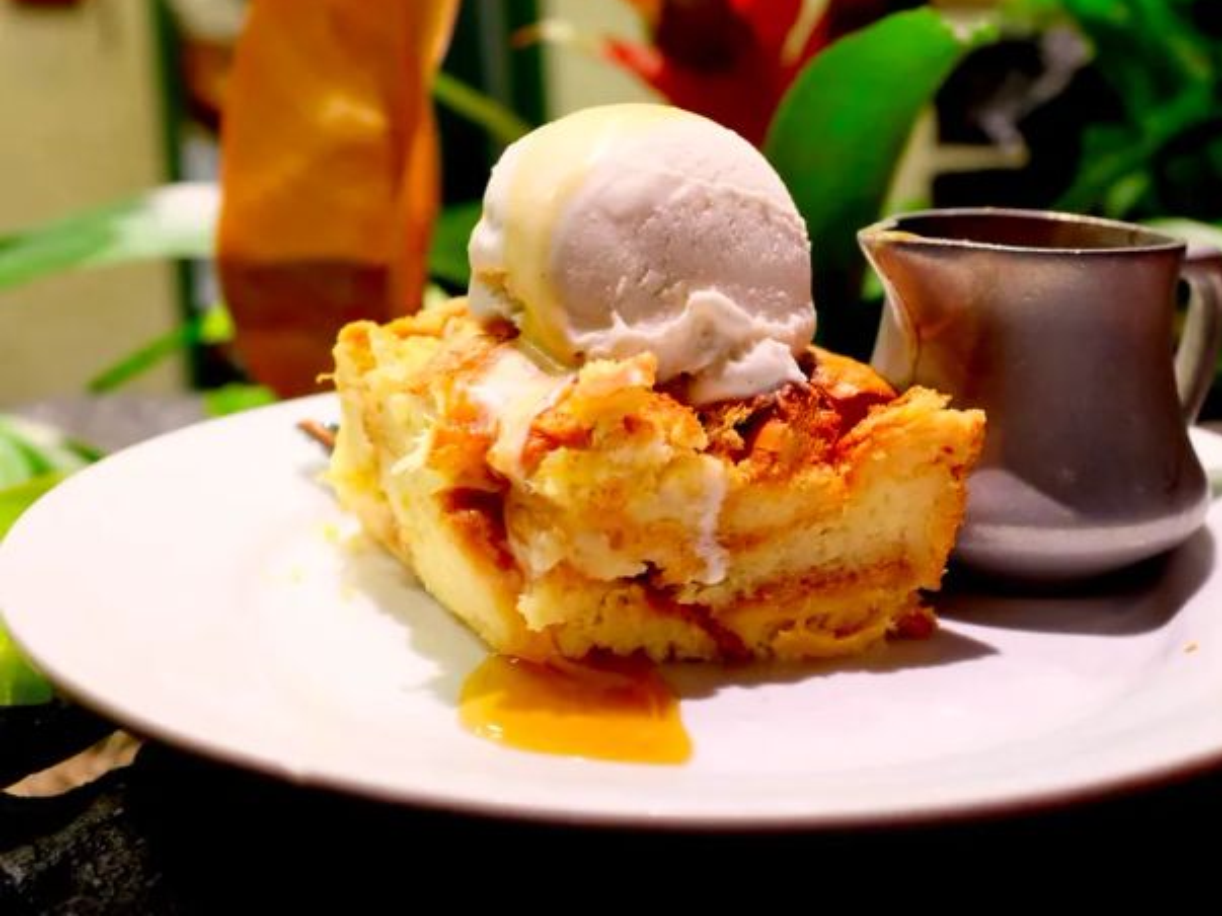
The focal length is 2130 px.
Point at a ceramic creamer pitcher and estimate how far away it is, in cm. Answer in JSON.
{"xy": [1058, 375], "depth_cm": 39.1}
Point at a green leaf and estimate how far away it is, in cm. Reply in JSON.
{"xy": [858, 126], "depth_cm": 48.2}
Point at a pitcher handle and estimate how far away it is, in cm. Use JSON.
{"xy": [1202, 325], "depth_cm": 42.5}
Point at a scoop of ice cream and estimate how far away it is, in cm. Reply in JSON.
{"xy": [647, 250], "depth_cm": 37.9}
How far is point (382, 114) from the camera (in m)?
0.509
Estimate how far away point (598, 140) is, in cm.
38.0
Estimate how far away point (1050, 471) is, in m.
0.389
